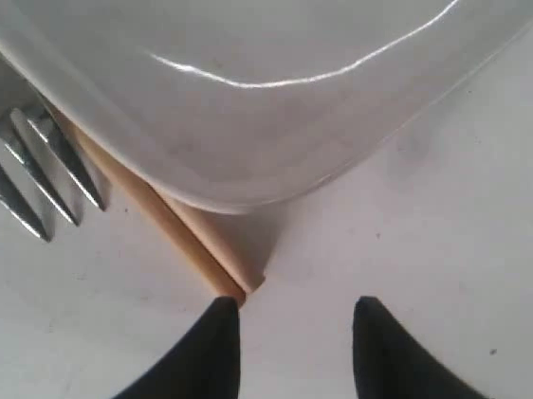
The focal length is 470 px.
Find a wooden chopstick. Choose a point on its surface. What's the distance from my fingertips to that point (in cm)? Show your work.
Where the fingertips would meet: pixel (297, 330), depth: about 12.0 cm
Wooden chopstick: pixel (135, 187), depth: about 13.3 cm
Ahead = object depth - fingertip depth = 13.3 - 12.0 = 1.3 cm
Right of the fingertips: about -4.6 cm
Down from the fingertips: about -3.7 cm
Total distance = sqrt(ahead^2 + right^2 + down^2) = sqrt(1.3^2 + (-4.6)^2 + (-3.7)^2) = 6.0 cm
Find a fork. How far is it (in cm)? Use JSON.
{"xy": [21, 122], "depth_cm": 12.6}
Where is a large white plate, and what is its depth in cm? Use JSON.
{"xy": [236, 103], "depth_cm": 14.0}
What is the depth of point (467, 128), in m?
0.161
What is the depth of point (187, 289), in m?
0.137
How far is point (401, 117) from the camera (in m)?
0.154
